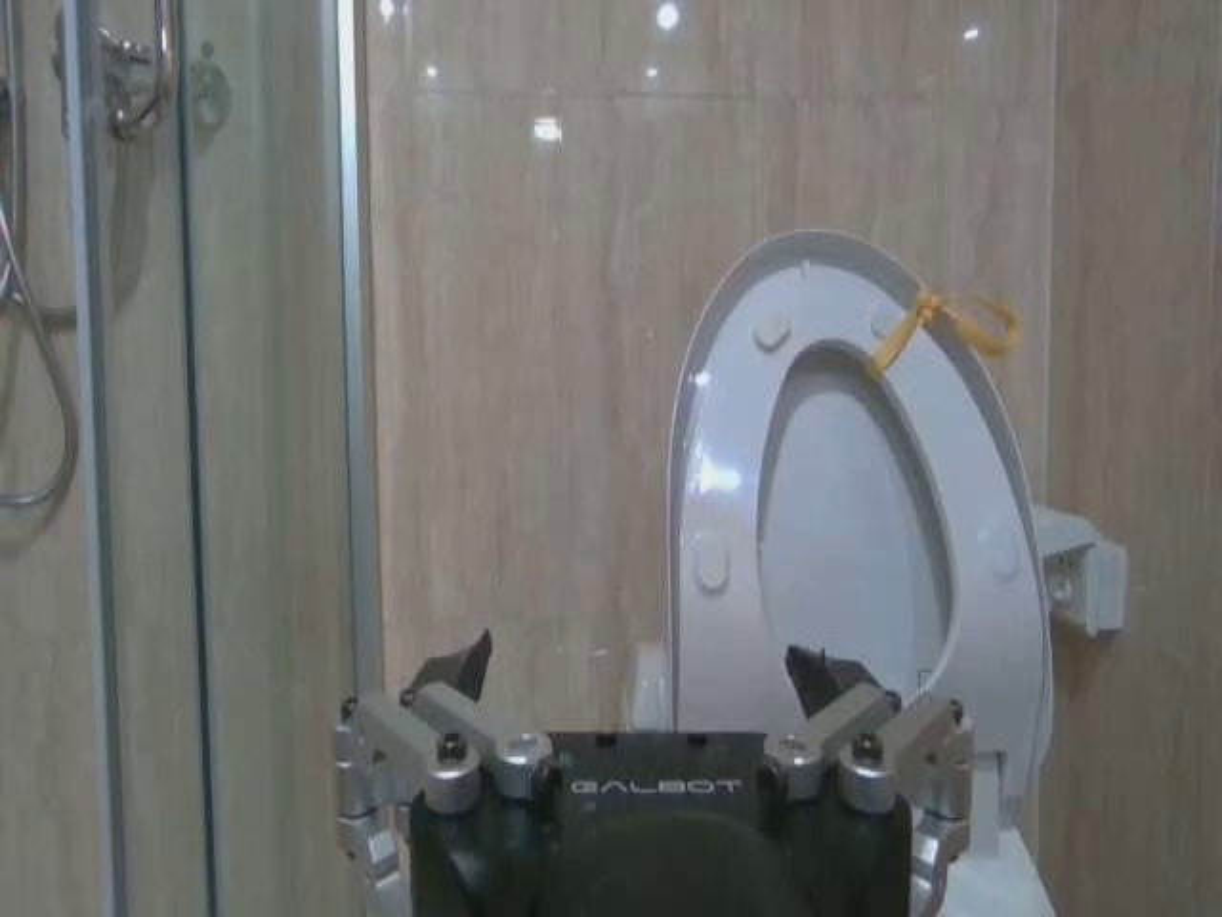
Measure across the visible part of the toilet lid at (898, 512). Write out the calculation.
Physical span ≈ 36.7 cm
Edge pixels: (671, 512), (1028, 512)
Span in pixels = 1028 - 671 = 357 px
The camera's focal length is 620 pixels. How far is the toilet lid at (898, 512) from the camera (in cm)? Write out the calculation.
Depth = focal length × physical span / span in pixels = 620 × 36.7 / 357 = 63.7 cm
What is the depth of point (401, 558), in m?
0.948
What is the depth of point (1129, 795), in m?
0.869
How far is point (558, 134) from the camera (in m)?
0.935
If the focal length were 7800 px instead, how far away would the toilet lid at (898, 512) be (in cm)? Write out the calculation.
Depth = focal length × physical span / span in pixels = 7800 × 36.7 / 357 = 801.8 cm
